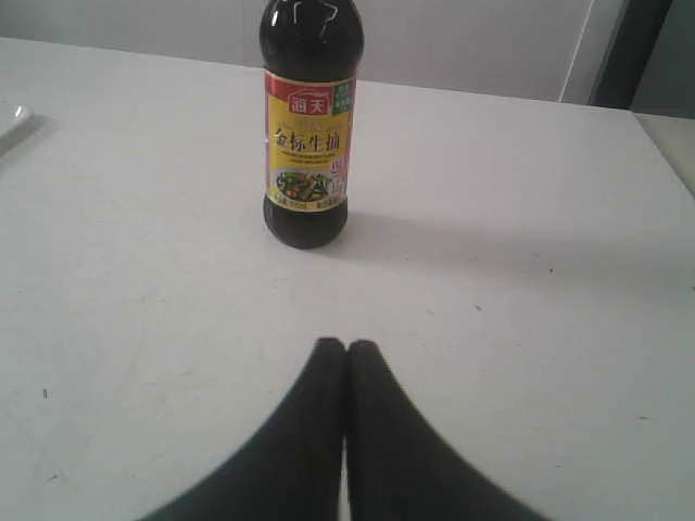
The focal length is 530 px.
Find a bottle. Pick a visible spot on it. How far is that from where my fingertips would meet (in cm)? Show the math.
Where the fingertips would meet: at (343, 379), depth ≈ 12.0 cm
Bottle: at (312, 38), depth ≈ 31.1 cm
Ahead = object depth - fingertip depth = 31.1 - 12.0 = 19.1 cm
Right of the fingertips ≈ -1.9 cm
Down from the fingertips ≈ -14.7 cm
Distance = √(ahead² + right² + down²) = √(19.1² + (-1.9)² + (-14.7)²) = 24.2 cm
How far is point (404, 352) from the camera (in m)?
0.33
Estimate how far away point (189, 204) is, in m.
0.45
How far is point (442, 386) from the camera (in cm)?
31.3
